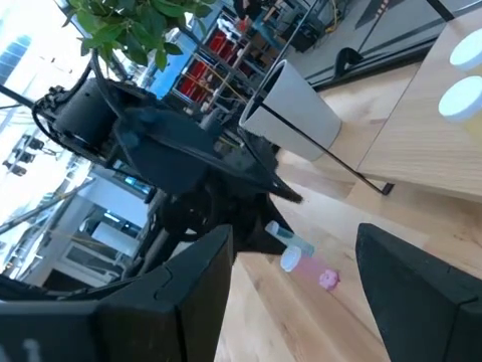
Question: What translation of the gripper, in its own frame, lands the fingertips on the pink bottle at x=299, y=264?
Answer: right 2.3 cm; down 13.9 cm; forward 18.8 cm

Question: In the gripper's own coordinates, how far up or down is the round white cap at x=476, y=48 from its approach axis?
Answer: up 6.3 cm

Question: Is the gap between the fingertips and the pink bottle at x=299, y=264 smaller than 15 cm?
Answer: nope

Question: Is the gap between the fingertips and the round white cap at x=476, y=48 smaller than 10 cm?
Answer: nope

